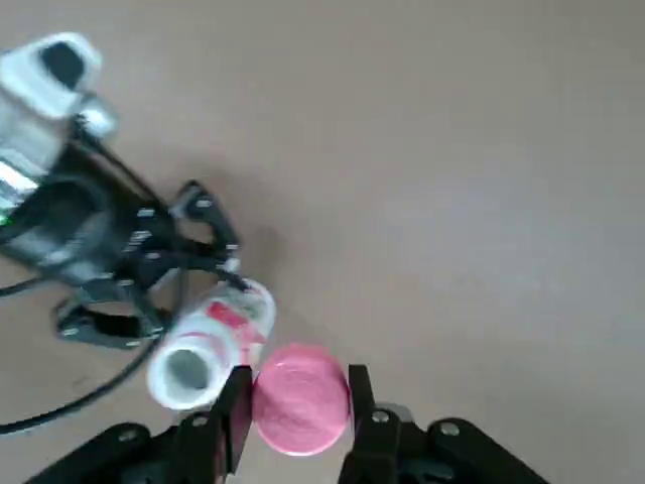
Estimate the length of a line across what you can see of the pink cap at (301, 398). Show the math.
True size ≈ 4.0 cm
Opposite edges: (301, 345), (301, 455)
Apparent size = 455 − 345 = 110 px
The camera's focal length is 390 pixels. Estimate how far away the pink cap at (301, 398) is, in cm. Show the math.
Depth = focal length × true size / apparent size = 390 × 4.0 / 110 = 14.2 cm
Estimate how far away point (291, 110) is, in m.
0.39
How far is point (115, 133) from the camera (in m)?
0.38
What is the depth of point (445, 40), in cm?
38.9
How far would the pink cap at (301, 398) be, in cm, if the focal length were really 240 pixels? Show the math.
Depth = focal length × true size / apparent size = 240 × 4.0 / 110 = 8.7 cm
